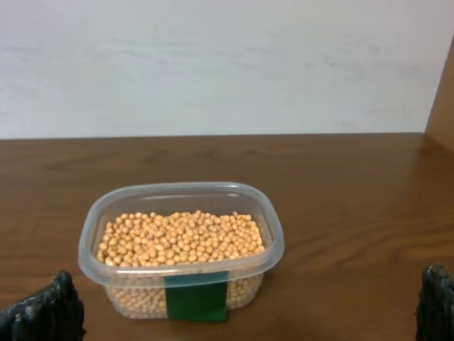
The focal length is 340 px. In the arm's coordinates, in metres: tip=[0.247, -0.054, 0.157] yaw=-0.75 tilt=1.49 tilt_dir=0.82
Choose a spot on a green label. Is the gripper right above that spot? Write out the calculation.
Green label: at (196, 297)
Going straight down, the gripper lands: below the picture
Error right in the picture ~ -0.031 m
Error up in the picture ~ 0.117 m
Picture right, in the arm's axes = (cos(yaw), sin(yaw)) = (cos(-0.75), sin(-0.75)) = (0.732, -0.682)
Picture up, in the arm's axes = (-sin(yaw), cos(yaw)) = (0.682, 0.732)
Move = error right * picture right + error up * picture up = -0.031 * (0.732, -0.682) + 0.117 * (0.682, 0.732) = (0.057, 0.107) m
Goal = tip + move = (0.247, -0.054) + (0.057, 0.107) = (0.304, 0.053) m
Distance to move = sqrt(0.057**2 + 0.107**2) = 0.121 m
Lined up (within 0.02 m)? 0.121 >= 0.02, so no
